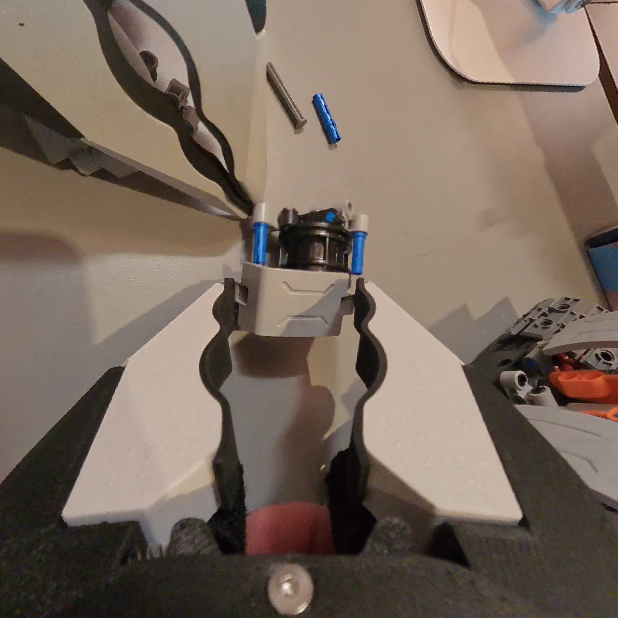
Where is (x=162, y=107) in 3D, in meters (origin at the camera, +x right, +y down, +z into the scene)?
(-0.045, -0.061, 0.119)

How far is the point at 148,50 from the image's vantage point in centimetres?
16.0

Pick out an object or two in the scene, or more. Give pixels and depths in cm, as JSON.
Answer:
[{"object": "grey curved panel", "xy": [293, 306], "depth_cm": 13.7}, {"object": "blue pin", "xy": [325, 118], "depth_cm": 18.7}, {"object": "grey axle", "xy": [285, 98], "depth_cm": 17.9}]

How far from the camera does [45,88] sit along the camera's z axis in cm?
9.7

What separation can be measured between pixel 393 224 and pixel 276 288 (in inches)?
3.67

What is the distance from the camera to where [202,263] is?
0.507ft

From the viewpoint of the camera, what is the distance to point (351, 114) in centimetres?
20.0

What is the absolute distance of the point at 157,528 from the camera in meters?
0.06

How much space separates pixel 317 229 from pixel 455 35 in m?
0.18

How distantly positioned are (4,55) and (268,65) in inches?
4.52

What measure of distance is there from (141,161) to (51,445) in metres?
0.09

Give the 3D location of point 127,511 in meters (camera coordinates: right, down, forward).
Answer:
(-0.029, 0.032, 0.060)

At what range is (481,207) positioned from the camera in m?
0.23

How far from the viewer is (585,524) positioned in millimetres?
62

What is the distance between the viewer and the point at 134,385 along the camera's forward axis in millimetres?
84
